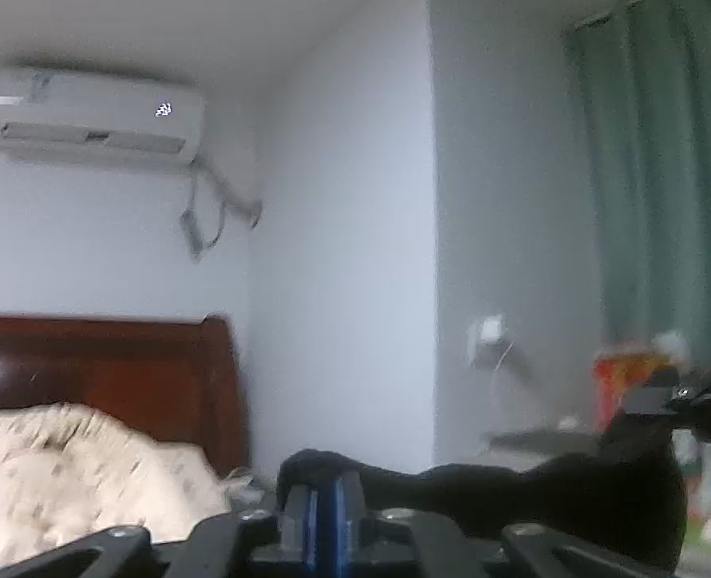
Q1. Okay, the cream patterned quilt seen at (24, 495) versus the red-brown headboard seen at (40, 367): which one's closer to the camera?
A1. The cream patterned quilt

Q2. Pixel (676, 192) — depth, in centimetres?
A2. Around 141.1 cm

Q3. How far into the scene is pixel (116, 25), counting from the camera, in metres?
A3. Around 1.736 m

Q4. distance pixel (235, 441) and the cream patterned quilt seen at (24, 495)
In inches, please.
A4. Around 48.5 in

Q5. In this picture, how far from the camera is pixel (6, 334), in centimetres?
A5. Around 178.1 cm

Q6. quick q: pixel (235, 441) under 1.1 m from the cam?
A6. No

